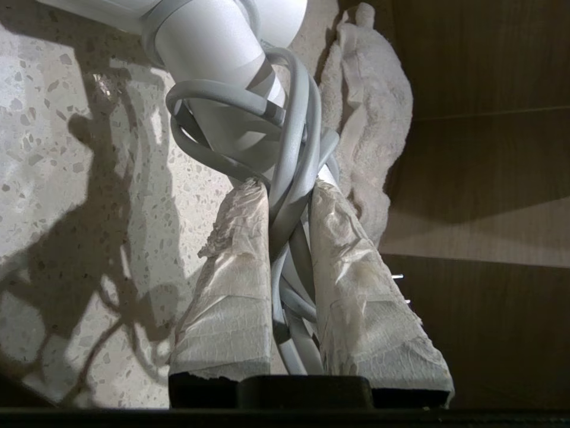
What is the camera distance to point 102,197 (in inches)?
6.69

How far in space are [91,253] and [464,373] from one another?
21.98 inches

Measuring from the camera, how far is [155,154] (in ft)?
0.65

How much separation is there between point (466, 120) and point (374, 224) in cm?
34.0

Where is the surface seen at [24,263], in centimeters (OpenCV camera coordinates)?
(-10.1, 1.9, 13.8)

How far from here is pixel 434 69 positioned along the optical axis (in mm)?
540

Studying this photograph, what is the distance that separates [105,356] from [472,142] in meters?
0.52

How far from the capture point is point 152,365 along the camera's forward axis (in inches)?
7.82

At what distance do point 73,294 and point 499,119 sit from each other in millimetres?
574

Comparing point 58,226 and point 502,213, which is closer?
point 58,226

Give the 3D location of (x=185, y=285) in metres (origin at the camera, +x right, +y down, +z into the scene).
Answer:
(-0.059, 0.042, 0.221)

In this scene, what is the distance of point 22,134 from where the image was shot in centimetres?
13.8

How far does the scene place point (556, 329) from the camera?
435 millimetres

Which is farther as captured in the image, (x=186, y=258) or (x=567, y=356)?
(x=567, y=356)

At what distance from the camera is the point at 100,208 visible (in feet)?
0.56

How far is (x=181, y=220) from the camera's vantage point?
0.714ft

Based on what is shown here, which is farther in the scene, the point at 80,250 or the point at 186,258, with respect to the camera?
the point at 186,258
